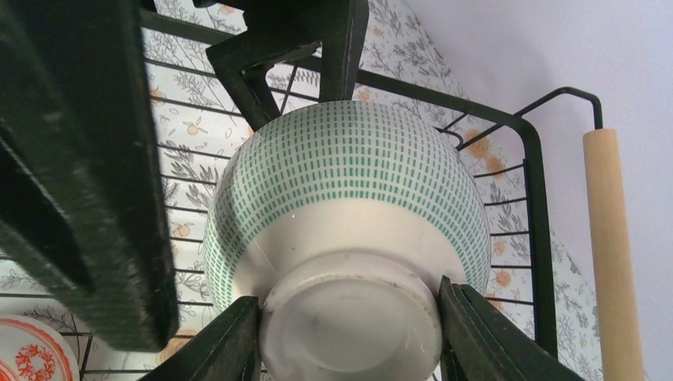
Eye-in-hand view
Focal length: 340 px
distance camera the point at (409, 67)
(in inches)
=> About 17.2 in
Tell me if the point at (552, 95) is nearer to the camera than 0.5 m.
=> Yes
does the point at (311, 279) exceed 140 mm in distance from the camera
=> No
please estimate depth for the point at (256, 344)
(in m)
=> About 0.090 m
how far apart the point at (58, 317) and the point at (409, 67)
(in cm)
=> About 44.4 cm
